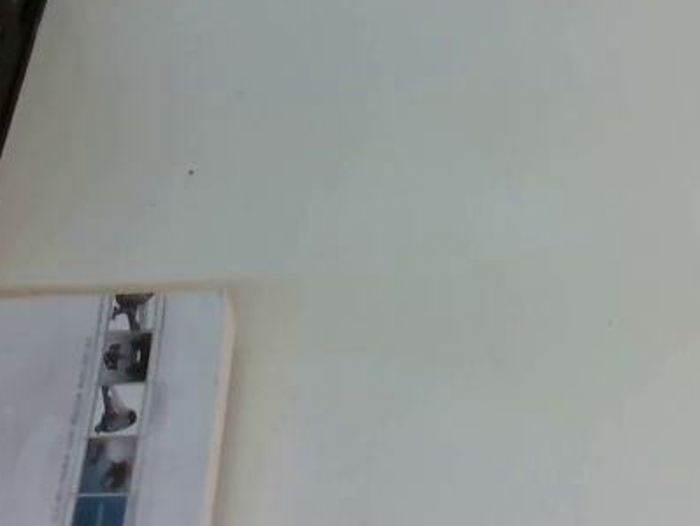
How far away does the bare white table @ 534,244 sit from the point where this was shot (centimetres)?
51.2 centimetres.

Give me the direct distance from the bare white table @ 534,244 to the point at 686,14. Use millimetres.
180 millimetres.

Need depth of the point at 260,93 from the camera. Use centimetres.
59.7 centimetres.

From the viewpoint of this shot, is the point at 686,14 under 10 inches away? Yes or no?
No.

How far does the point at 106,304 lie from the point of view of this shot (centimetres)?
48.6 centimetres.

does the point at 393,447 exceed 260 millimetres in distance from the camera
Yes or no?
Yes.

